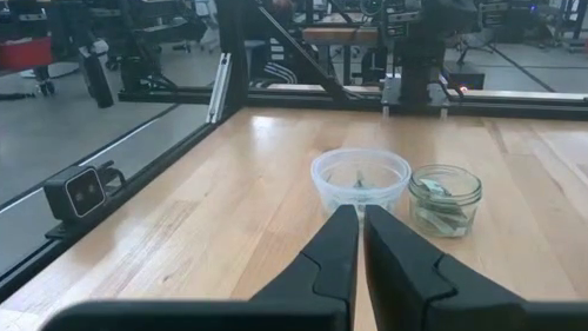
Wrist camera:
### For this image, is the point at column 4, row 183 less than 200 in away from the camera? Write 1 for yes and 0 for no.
1

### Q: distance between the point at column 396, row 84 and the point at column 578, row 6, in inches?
189 in

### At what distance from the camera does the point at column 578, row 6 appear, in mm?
4118 mm

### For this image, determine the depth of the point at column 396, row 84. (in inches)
31 in

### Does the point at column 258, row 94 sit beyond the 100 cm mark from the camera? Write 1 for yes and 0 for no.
0

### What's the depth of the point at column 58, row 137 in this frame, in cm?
297 cm

